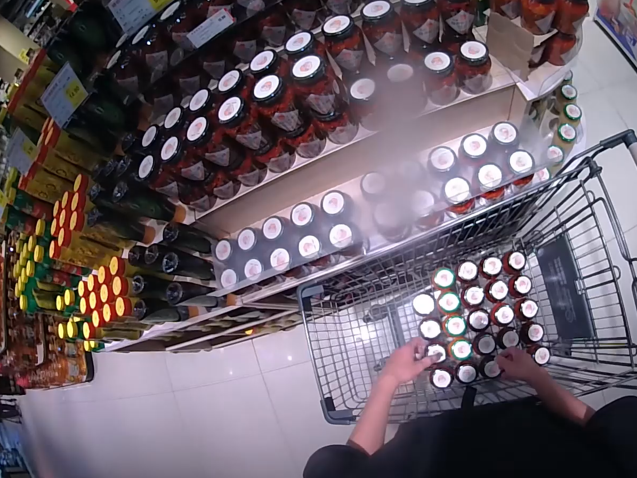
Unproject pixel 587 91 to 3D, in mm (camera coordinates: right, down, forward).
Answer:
(1498, -862, 1267)

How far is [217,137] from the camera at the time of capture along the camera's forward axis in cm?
56.3

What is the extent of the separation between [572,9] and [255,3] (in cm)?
60.3

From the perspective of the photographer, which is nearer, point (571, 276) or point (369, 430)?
point (369, 430)

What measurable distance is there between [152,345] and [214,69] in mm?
1320

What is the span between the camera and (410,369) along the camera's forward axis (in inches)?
22.84

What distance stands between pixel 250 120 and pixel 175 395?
7.977 feet

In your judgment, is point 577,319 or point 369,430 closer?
point 369,430

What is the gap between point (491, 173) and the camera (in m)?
0.567

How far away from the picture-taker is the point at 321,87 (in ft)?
1.616

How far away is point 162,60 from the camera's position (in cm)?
55.5

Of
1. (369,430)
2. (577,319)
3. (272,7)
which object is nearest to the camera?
(369,430)

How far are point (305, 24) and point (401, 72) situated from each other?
0.237 metres

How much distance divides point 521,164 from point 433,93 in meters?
0.229

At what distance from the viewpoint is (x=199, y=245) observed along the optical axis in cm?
85.4

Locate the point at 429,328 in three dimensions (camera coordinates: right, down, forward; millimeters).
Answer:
(299, 250, 849)

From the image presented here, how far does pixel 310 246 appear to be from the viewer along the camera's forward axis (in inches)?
27.17

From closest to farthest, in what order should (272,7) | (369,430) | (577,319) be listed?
(369,430), (272,7), (577,319)

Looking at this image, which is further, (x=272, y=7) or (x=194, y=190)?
(x=194, y=190)

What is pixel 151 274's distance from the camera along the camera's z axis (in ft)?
2.822

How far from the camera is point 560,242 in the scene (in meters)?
0.635

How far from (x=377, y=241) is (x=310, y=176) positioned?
21.4 centimetres

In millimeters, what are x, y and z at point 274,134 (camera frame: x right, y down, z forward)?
(-91, -200, 614)
